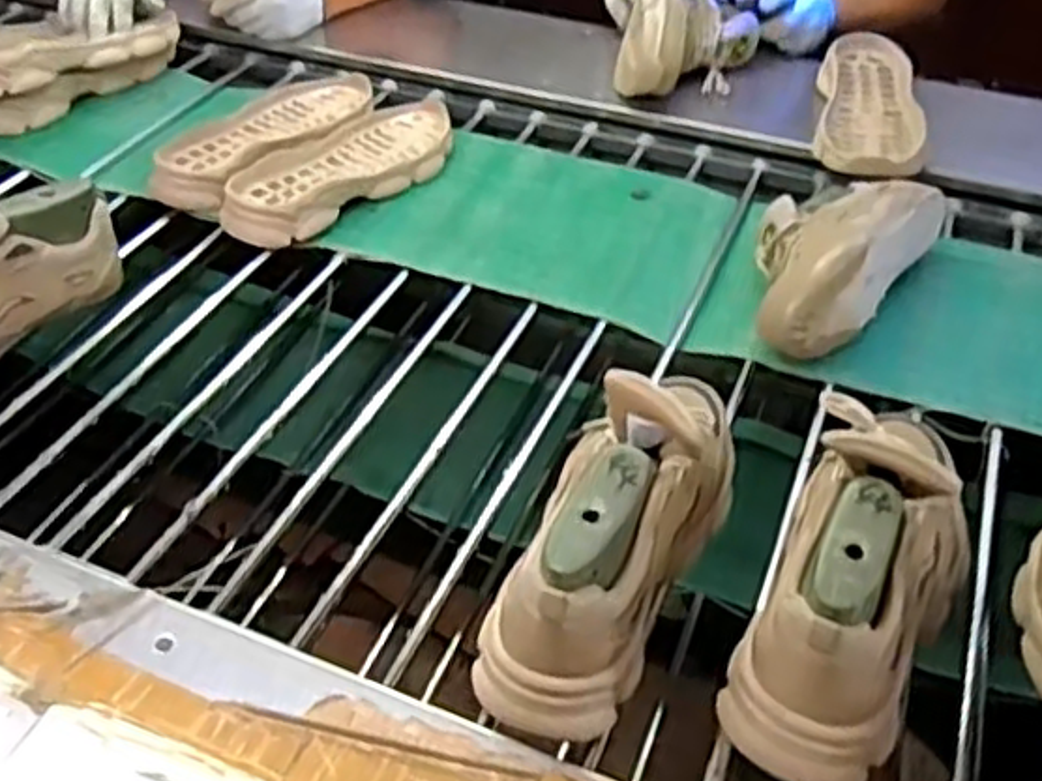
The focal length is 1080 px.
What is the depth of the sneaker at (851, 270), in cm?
104.5
